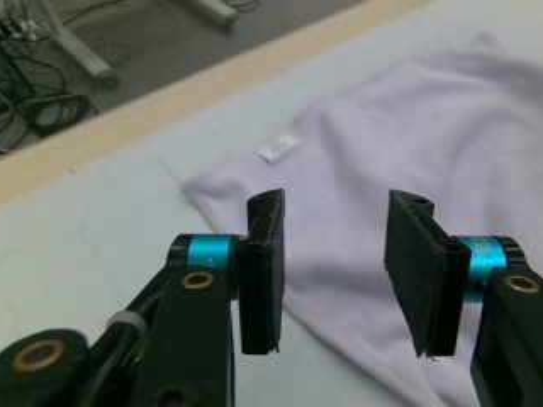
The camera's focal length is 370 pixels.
Of the two, point (343, 280) and point (403, 228), which one is farther back?
Point (343, 280)
What's the as-the-crow-flies distance from point (287, 353) to point (343, 280), in centimeters?
5 cm
What distance is point (61, 180) from the camera at, in centimeters?
29 cm
I need to know: is point (138, 77) nearer the camera than point (287, 353) is? (Y/N)
N
how far away is point (487, 151) from the camera in this shot
In centimeters, please.
27 cm
Give me the range from the camera to point (470, 172). In centimeters, please.
26 cm
Please estimate how far point (61, 180) lies from point (138, 77). In centimeters, please.
128 cm
